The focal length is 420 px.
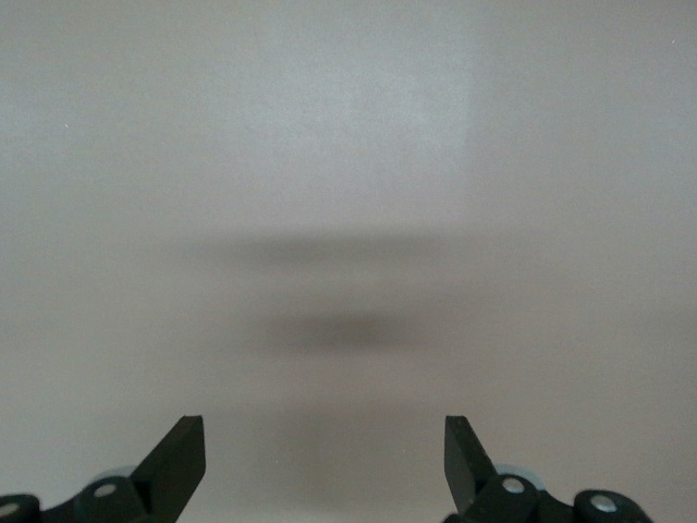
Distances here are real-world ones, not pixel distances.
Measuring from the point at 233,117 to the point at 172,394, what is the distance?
0.988 ft

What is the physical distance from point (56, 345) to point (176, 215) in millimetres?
199

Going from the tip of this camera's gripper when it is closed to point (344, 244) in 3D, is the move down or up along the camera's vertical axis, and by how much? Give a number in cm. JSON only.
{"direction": "up", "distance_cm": 8.4}

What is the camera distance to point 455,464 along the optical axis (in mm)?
133

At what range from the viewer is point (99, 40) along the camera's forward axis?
0.381 m

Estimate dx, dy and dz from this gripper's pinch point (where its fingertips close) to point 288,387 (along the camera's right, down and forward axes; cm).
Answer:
(-5.9, 7.0, 29.5)

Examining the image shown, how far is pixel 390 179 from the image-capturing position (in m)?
0.411

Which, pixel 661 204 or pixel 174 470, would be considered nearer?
pixel 174 470

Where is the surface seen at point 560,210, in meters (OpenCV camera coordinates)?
(0.208, -0.055, 0.419)

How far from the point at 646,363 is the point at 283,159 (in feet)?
1.451

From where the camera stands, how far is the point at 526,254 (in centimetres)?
42.8

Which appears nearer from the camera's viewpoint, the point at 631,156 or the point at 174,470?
the point at 174,470

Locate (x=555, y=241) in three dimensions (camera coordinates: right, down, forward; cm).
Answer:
(20.7, -2.5, 42.6)

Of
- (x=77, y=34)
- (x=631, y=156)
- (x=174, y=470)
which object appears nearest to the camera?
(x=174, y=470)

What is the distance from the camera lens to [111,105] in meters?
0.394

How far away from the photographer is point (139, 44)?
382 mm

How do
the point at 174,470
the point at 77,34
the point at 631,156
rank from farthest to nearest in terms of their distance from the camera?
1. the point at 631,156
2. the point at 77,34
3. the point at 174,470

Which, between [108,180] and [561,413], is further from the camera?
[561,413]

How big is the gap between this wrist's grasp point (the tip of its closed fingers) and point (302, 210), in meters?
0.281

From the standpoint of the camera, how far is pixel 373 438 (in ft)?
1.555

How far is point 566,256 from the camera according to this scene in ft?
1.408

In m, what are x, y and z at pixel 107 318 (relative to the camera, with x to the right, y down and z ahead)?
(-0.257, 0.055, 0.440)

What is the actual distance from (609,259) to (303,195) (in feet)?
1.045

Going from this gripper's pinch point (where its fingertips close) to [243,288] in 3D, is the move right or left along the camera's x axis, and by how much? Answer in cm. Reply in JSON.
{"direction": "left", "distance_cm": 10.1}

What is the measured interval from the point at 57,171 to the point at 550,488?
63.4 centimetres

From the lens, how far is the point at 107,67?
38.6 cm

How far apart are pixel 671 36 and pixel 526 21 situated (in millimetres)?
134
